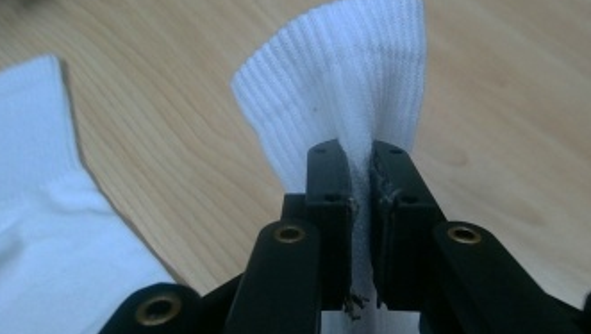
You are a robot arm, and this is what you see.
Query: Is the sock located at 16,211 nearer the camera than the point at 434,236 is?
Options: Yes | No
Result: No
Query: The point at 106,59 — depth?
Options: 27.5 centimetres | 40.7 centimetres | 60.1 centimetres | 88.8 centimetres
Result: 27.5 centimetres
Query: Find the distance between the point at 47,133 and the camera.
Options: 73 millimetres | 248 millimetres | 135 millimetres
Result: 248 millimetres
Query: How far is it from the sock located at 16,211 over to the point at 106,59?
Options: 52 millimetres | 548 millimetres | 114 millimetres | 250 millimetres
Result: 114 millimetres
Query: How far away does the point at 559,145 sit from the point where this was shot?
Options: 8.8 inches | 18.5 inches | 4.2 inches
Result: 8.8 inches
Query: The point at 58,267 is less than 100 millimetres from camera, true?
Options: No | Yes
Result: No
